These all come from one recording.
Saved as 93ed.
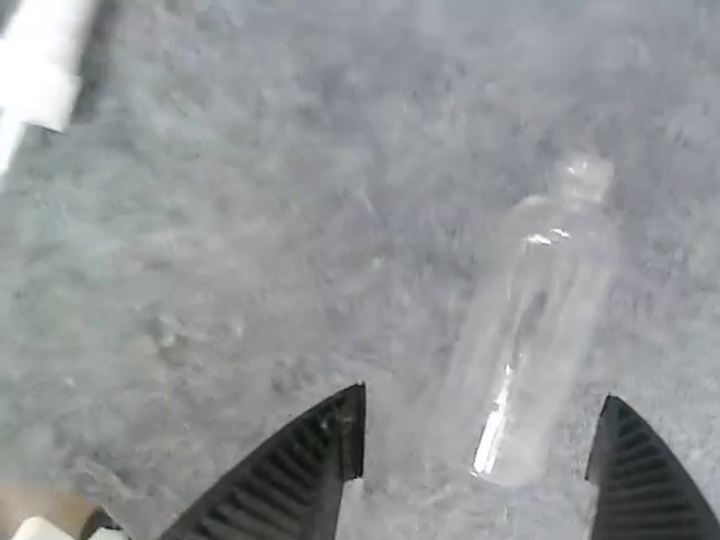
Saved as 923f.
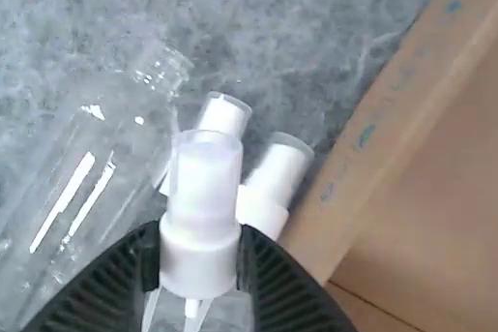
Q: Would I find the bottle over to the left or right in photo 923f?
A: left
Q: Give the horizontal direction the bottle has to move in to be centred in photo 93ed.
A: left
